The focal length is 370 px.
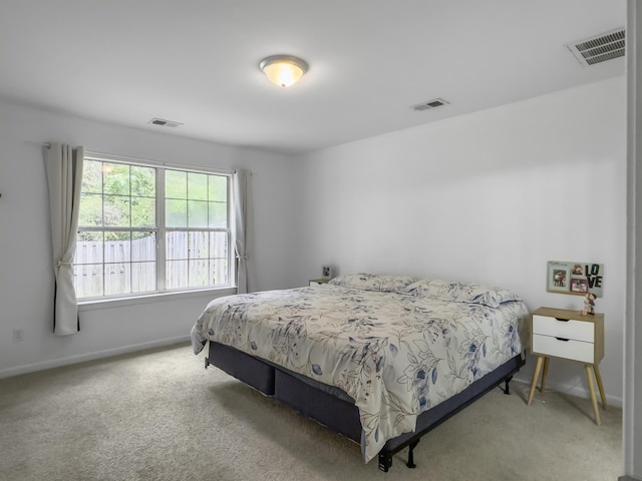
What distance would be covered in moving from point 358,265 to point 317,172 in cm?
153

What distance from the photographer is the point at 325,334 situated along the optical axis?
2.32m

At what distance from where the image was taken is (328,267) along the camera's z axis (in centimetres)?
506

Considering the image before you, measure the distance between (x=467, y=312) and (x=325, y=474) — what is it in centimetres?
153

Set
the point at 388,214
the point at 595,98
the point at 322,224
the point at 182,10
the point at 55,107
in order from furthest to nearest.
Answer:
1. the point at 322,224
2. the point at 388,214
3. the point at 55,107
4. the point at 595,98
5. the point at 182,10

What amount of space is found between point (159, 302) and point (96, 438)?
6.99ft

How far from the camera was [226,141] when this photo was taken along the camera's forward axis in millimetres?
4816

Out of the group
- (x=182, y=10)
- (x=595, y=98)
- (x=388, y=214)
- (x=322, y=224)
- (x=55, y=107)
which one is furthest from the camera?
(x=322, y=224)

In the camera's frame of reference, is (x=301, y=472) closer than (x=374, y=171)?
Yes

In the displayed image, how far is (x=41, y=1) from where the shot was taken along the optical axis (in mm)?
1932

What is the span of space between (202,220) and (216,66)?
2543 mm

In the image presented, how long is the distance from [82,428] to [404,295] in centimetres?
280

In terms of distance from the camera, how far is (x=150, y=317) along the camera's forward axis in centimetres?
431

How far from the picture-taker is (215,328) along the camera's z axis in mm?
3152

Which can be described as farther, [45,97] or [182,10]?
[45,97]

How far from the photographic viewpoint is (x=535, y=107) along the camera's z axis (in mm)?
3268

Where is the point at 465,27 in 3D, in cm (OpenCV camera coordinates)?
(86, -126, 218)

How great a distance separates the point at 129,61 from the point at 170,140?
196cm

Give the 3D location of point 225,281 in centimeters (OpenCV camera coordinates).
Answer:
(-133, 56, 512)

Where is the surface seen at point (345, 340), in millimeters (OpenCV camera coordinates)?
(146, 593, 2186)

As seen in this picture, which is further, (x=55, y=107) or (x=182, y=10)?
(x=55, y=107)

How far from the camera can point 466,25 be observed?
2.15 meters

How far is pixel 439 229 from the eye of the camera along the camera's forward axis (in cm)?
396
